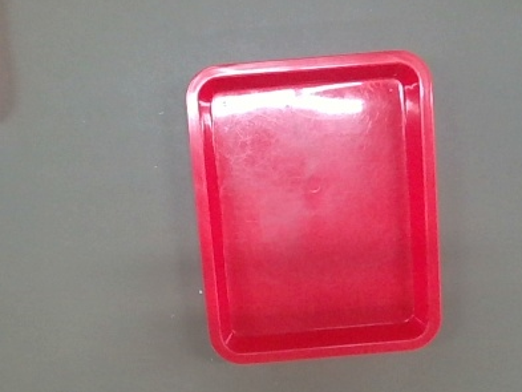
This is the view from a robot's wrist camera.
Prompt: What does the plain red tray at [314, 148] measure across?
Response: That'd be about 262 mm.

